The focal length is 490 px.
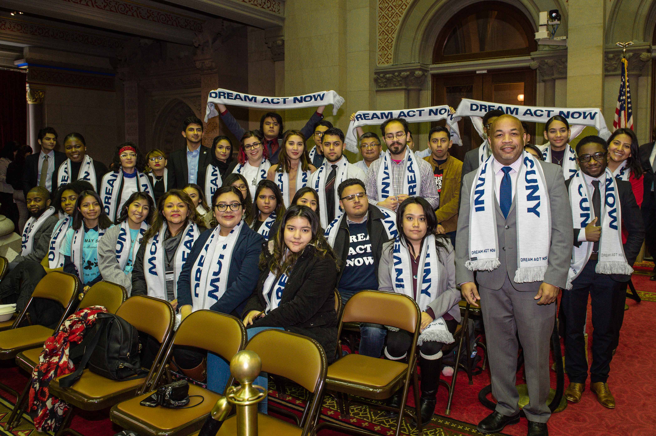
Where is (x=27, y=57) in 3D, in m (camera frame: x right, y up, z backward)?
(-6.21, 3.32, -10.11)

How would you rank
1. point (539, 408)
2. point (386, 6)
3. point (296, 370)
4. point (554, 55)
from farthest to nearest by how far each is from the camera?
point (386, 6), point (554, 55), point (539, 408), point (296, 370)

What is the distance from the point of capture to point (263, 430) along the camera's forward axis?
6.41ft

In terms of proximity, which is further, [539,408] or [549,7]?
[549,7]

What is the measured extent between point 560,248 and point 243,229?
1939mm

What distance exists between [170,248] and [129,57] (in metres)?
8.99

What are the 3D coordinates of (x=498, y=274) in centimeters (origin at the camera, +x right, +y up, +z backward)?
(90, -30, -259)

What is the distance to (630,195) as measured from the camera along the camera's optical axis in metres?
3.12

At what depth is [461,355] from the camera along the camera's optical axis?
138 inches

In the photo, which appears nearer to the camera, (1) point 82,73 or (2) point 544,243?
(2) point 544,243

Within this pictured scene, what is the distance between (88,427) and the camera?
2.84 meters

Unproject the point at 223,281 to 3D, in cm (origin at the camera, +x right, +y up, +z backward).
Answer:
(-69, -42, -321)

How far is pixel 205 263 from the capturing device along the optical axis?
3268 mm

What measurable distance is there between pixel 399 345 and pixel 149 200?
2288 millimetres

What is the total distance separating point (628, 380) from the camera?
10.9ft

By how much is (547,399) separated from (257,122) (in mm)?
6945

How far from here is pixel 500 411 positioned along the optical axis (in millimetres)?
2695

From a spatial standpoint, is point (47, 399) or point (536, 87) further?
point (536, 87)

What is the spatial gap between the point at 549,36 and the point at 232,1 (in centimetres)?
446

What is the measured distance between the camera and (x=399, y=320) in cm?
265

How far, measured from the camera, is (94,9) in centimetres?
796

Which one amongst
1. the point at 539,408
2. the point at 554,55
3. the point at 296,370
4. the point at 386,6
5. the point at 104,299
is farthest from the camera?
the point at 386,6

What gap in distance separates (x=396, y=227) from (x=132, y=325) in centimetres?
182
